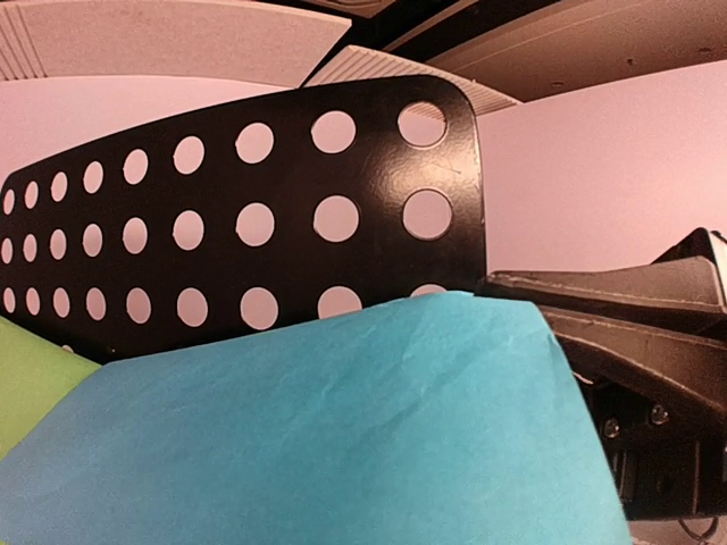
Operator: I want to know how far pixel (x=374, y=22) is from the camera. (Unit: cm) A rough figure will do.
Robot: 221 centimeters.
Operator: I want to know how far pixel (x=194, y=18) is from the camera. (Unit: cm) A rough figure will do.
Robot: 44 centimeters.
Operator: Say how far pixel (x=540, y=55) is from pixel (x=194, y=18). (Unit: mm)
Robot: 2745 millimeters.
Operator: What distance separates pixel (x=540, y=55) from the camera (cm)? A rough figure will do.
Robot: 235 centimeters.
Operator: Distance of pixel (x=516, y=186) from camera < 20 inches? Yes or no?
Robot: No.
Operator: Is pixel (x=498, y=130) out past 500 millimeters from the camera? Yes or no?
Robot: Yes.
